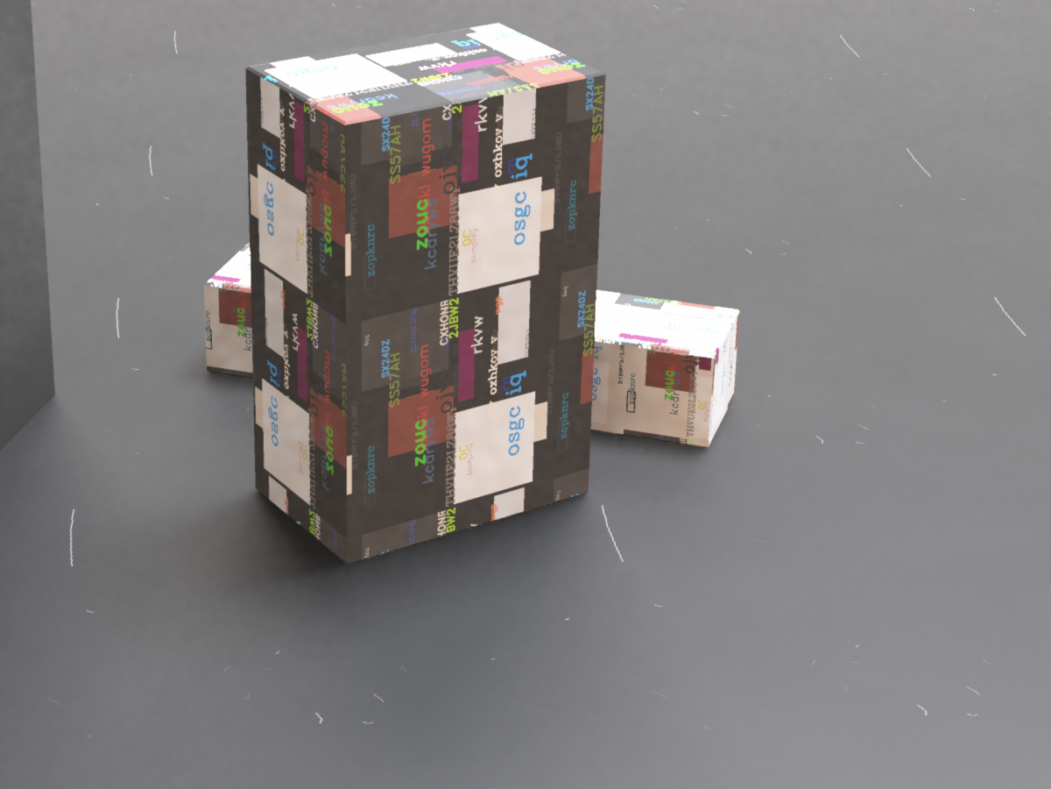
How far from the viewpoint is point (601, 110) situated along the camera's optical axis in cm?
83.8

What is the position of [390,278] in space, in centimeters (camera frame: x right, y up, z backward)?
(-4.5, 3.8, -81.3)

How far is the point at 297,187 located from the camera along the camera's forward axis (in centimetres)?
81.7

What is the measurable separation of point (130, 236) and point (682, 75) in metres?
0.363

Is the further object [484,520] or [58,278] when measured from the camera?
[58,278]

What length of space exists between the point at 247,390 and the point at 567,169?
7.75 inches

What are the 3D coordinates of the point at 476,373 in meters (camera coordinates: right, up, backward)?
(-0.017, 0.007, -0.850)

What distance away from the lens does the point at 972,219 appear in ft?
3.805

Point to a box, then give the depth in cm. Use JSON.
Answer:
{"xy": [422, 283], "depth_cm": 82.2}

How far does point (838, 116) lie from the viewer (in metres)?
1.288

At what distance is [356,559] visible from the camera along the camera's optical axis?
2.791 ft

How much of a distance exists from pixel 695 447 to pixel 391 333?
0.164 meters

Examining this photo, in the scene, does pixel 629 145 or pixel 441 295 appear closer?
pixel 441 295

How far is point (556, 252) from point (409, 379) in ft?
0.223

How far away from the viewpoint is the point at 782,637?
0.814 metres

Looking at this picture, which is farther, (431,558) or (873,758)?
(431,558)

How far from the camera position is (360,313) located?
812 mm

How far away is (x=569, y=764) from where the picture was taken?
74.4 centimetres
